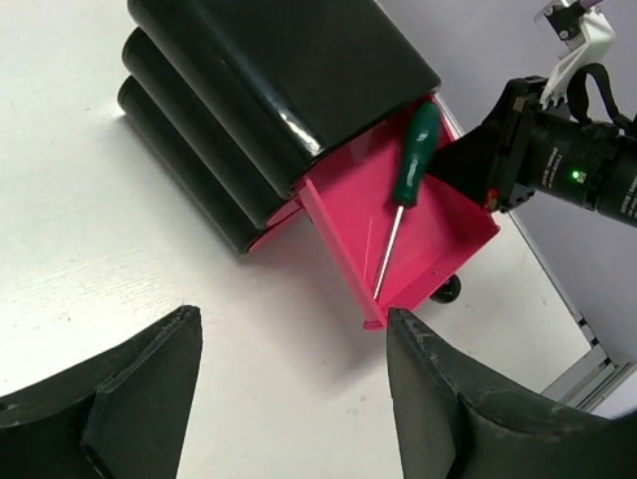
Question: What distance separates pixel (428,317) from pixel (319,227)?
Options: 14.7 cm | 23.7 cm | 9.1 cm
Answer: 23.7 cm

Question: What's the z-distance of pixel (59,282) from the camera?
Options: 42.8 cm | 70.6 cm
Answer: 42.8 cm

Question: For this image, is the camera closer to pixel (405,221) or not, when compared with pixel (319,227)?
Options: Yes | No
Answer: No

Question: need distance pixel (405,221) to pixel (59,282)
Options: 16.8 cm | 9.3 cm | 30.4 cm | 5.1 cm
Answer: 30.4 cm

Question: From the camera's point of view, is pixel (511,199) more than 28 cm away?
Options: Yes | No
Answer: Yes

Question: Estimate the distance from the camera to pixel (328,175).
Options: 41.1 cm | 63.0 cm
Answer: 41.1 cm

